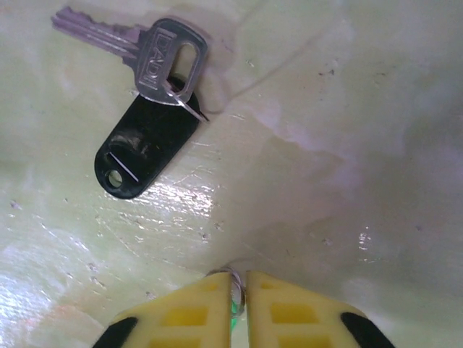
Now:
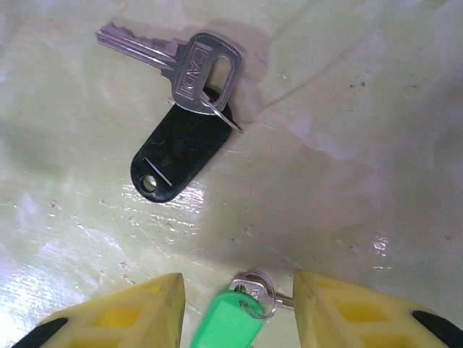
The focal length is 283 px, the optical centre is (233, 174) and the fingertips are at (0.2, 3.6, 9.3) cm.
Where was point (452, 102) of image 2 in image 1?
[420, 89]
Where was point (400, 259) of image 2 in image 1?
[372, 251]
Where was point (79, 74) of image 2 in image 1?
[35, 63]
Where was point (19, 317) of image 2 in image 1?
out of view
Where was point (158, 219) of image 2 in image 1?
[125, 216]
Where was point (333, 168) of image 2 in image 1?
[304, 159]
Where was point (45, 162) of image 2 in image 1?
[2, 159]
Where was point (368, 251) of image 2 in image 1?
[341, 244]
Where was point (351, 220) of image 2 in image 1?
[323, 213]
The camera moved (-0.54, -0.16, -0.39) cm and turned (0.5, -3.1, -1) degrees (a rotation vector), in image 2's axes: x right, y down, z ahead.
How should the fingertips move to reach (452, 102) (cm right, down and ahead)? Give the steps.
Same point in image 1: (420, 89)
Lens distortion: small
Without the rotation = (420, 89) rotated by (-0.5, 3.1, 1) degrees = (444, 92)
Disparity in y = 92 − 102 = -10 px
Pixels from centre = 92 − 174 = -82 px
Depth = (focal length × move down − pixels from centre × move ahead) ÷ disparity = (283 × (-0.16) − (-82) × (-0.39)) ÷ (-10) = (-45.28 − 31.98) ÷ (-10) = -77.26 ÷ (-10) = 7.7 cm
Right of the camera = (x − centre x) × depth ÷ focal length = (452 − 233) × 7.7 ÷ 283 = 6.0 cm
Down from the camera = (y − centre y) × depth ÷ focal length = (102 − 174) × 7.7 ÷ 283 = -2.0 cm
Offset = (right, down, depth) − fingertips = (6.0, -2.0, 7.7) − (0.2, 3.6, 9.3) = (5.8, -5.6, -1.6) cm
Would the fingertips close on that exact spot? no
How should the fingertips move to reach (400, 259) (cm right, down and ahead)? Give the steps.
Same point in image 1: (372, 251)
Lens distortion: small
Without the rotation = (372, 251) rotated by (-0.5, 3.1, 1) degrees = (390, 259)
Disparity in x = 390 − 400 = -10 px
Pixels from centre = 390 − 233 = 157 px
Depth = (focal length × move right − pixels from centre × move ahead) ÷ disparity = (283 × (-0.54) − 157 × (-0.39)) ÷ (-10) = (-152.82 − (-61.23)) ÷ (-10) = -91.59 ÷ (-10) = 9.2 cm
Right of the camera = (x − centre x) × depth ÷ focal length = (400 − 233) × 9.2 ÷ 283 = 5.4 cm
Down from the camera = (y − centre y) × depth ÷ focal length = (259 − 174) × 9.2 ÷ 283 = 2.8 cm
Offset = (right, down, depth) − fingertips = (5.4, 2.8, 9.2) − (0.2, 3.6, 9.3) = (5.2, -0.8, -0.1) cm
Would the fingertips close on that exact spot? no
